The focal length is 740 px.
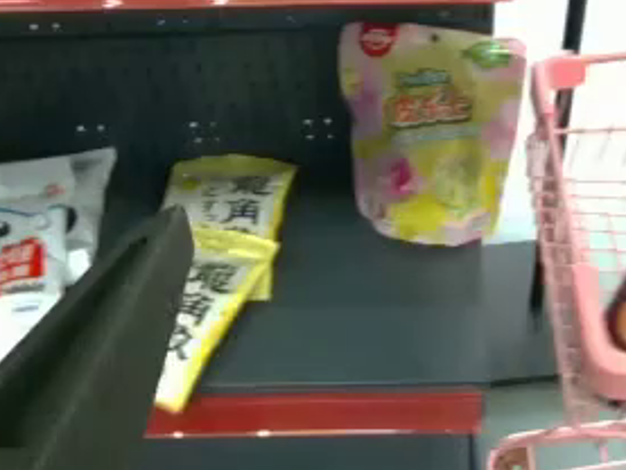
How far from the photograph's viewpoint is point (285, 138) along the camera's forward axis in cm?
79.3

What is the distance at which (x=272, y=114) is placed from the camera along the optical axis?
0.77 meters

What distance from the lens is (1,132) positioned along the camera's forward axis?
0.83 meters

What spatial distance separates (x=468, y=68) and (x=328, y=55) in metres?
0.15

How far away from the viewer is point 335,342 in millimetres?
656

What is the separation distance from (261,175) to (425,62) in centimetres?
22.5

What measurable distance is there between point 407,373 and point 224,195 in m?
0.27

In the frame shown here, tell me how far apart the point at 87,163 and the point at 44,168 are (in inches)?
2.26

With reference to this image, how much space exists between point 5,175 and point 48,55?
123 millimetres

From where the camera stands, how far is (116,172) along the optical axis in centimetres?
83.9

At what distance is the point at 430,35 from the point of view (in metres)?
0.65

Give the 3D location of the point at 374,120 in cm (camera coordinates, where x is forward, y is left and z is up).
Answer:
(68.3, -5.7, 10.4)

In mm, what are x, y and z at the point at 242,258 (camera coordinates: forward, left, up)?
(707, 63, -23)

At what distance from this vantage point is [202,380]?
645 millimetres

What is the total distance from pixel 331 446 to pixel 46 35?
1.980 feet

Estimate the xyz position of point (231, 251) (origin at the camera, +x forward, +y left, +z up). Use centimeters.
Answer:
(71.3, 7.4, -1.7)

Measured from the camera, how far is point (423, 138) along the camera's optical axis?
2.187ft

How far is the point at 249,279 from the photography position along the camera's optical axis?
0.69 metres
